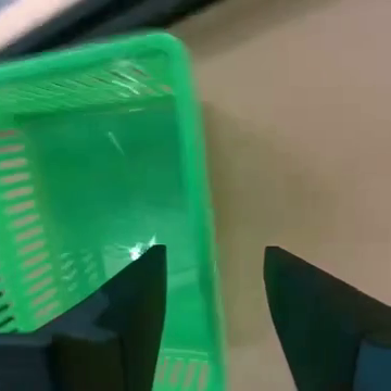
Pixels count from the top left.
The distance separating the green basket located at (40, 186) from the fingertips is 12 cm.
